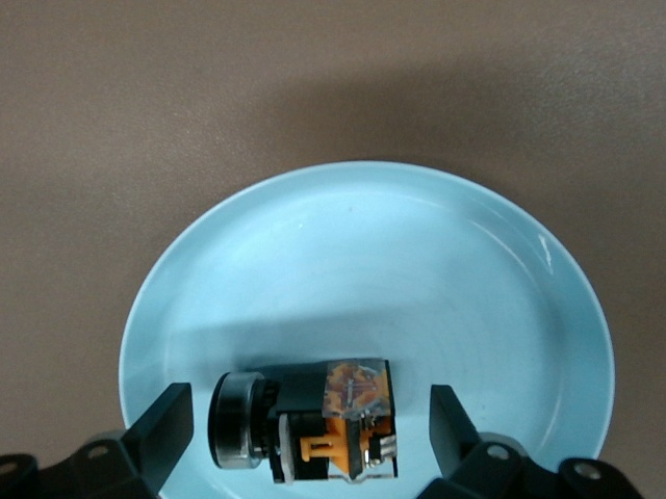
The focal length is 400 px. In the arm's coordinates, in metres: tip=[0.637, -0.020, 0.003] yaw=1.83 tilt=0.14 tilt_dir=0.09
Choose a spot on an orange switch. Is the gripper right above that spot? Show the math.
Orange switch: pixel (333, 422)
Spot straight below the gripper: (311, 406)
Error right in the image ≈ 0.010 m
Error up in the image ≈ 0.011 m (measured parallel to the ground, though from here the point appears below the landing spot)
Image right, in the arm's axes = (cos(yaw), sin(yaw)) = (cos(1.83), sin(1.83)) = (-0.256, 0.967)
Image up, in the arm's axes = (-sin(yaw), cos(yaw)) = (-0.967, -0.256)
Move = error right × image right + error up × image up = 0.010 × (-0.256, 0.967) + 0.011 × (-0.967, -0.256) = (-0.013, 0.007) m
New position = tip + move = (0.637, -0.020) + (-0.013, 0.007) = (0.624, -0.013) m
Length of the move = √((-0.013)² + 0.007²) = 0.015 m
Lined up (within 0.02 m)? 0.015 < 0.02, so yes
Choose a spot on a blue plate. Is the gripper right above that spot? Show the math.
Blue plate: pixel (519, 313)
Spot straight below the gripper: (311, 406)
Error right in the image ≈ 0.080 m
Error up in the image ≈ 0.041 m
Image right, in the arm's axes = (cos(yaw), sin(yaw)) = (cos(1.83), sin(1.83)) = (-0.256, 0.967)
Image up, in the arm's axes = (-sin(yaw), cos(yaw)) = (-0.967, -0.256)
Move = error right × image right + error up × image up = 0.080 × (-0.256, 0.967) + 0.041 × (-0.967, -0.256) = (-0.060, 0.067) m
New position = tip + move = (0.637, -0.020) + (-0.060, 0.067) = (0.577, 0.047) m
Length of the move = √((-0.060)² + 0.067²) = 0.090 m
Lined up (within 0.02 m)? 0.090 ≥ 0.02, so no
